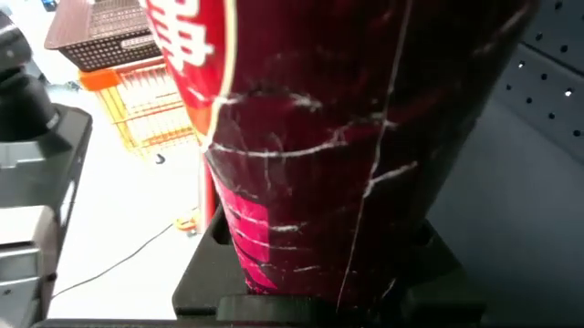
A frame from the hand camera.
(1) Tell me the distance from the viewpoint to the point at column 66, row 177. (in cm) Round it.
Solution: 40 centimetres
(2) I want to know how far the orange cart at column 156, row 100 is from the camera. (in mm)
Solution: 757 millimetres
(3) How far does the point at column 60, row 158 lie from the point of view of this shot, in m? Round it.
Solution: 0.41 metres
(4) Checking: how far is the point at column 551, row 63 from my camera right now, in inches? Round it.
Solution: 9 inches
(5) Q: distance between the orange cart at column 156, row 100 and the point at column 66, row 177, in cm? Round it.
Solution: 40 centimetres
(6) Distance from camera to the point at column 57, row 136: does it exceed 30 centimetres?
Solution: yes
